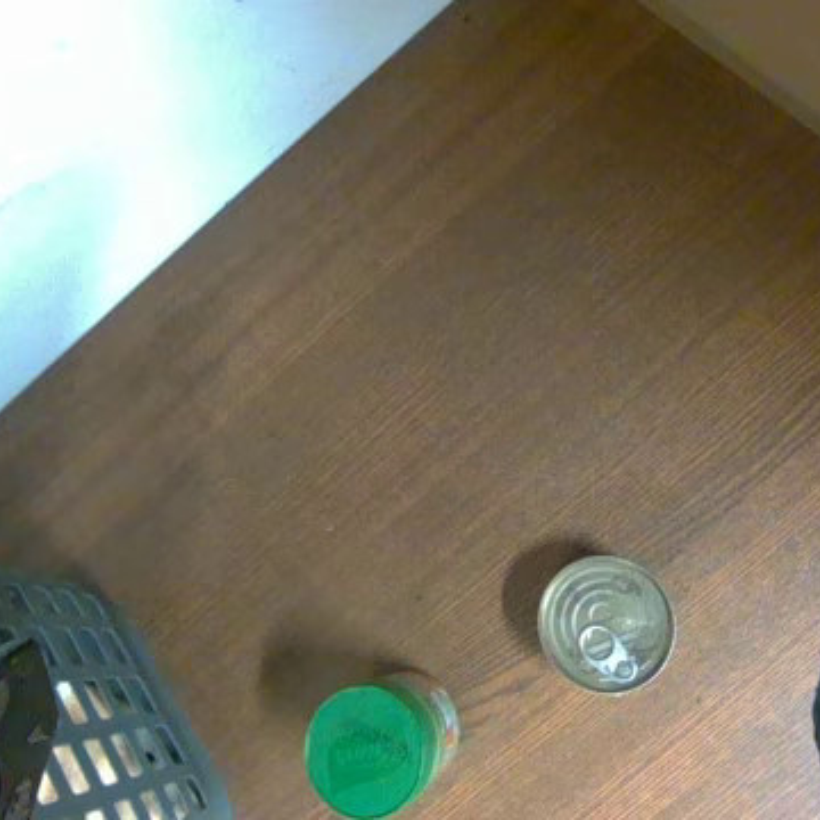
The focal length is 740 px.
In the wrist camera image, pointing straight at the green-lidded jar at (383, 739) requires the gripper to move down.
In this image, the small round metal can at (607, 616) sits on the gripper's right.
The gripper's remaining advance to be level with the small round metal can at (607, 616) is 260 millimetres.
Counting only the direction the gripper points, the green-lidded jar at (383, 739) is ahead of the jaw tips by 202 millimetres.
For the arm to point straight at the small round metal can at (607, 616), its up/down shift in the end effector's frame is 210 millimetres down.
